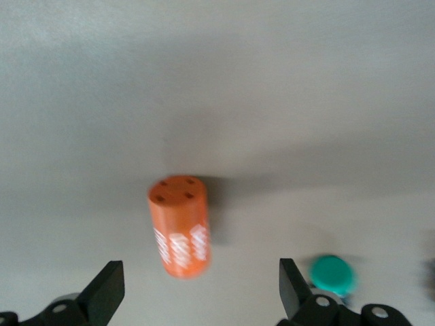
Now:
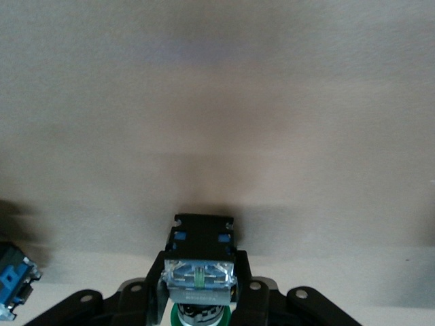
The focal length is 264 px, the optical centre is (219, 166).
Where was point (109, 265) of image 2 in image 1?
[398, 292]
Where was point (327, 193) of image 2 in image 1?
out of view
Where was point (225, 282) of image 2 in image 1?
out of view
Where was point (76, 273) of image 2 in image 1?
[370, 299]
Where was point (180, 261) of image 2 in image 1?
out of view
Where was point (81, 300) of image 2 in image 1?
on the gripper
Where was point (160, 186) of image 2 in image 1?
out of view
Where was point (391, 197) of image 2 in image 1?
out of view
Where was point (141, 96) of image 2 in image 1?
out of view
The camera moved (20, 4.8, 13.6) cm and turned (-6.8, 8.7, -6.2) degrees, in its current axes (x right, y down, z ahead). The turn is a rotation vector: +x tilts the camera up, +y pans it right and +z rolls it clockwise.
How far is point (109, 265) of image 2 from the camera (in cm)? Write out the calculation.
In image 1: (398, 292)
Lens distortion: small
Corrected for the turn = (398, 292) rotated by (6.8, -8.7, 6.2) degrees = (327, 261)
Shift in x = 327 − 109 = 218 px
Pixels from centre = 327 − 219 = 108 px
Depth = (focal length × move right − pixels from centre × move ahead) ÷ shift = (264 × 20 − 108 × 13.6) ÷ 218 = (5280 − 1468.8) ÷ 218 = 3811.2 ÷ 218 = 17.5 cm
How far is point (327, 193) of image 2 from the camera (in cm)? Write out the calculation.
In image 1: out of view, so can't triangulate
Depth ≈ 13.0 cm
